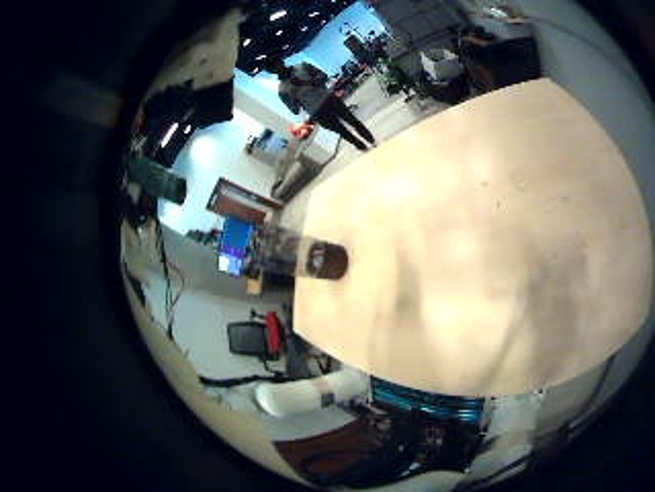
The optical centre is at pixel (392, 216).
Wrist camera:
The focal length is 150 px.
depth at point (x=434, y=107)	1594 mm.
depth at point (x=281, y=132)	2792 mm.
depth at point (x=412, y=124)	1710 mm.
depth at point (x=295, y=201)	3155 mm.
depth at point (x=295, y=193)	3377 mm.
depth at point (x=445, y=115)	429 mm.
